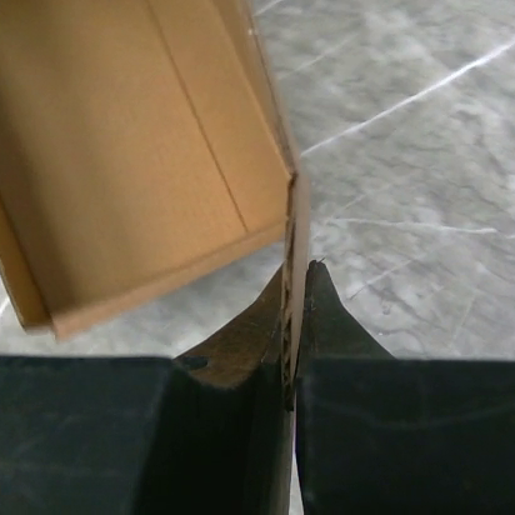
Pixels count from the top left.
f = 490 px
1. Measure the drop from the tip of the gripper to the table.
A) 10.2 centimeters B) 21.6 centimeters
A)
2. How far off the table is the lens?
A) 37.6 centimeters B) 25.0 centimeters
B)
